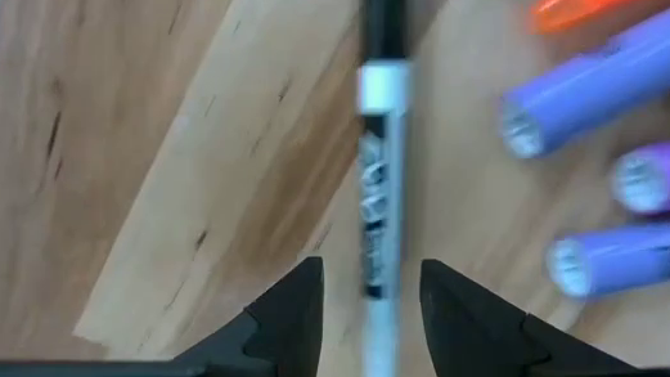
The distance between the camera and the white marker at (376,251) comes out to 10.8 cm.
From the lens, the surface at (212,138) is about 10.5 cm away.
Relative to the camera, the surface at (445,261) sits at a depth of 12.0 cm.
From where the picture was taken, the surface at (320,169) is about 11.0 cm away.
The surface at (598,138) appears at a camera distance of 11.7 cm.
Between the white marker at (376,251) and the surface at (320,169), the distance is 2.6 cm.
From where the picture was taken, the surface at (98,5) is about 9.6 cm away.
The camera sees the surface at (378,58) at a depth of 9.7 cm.
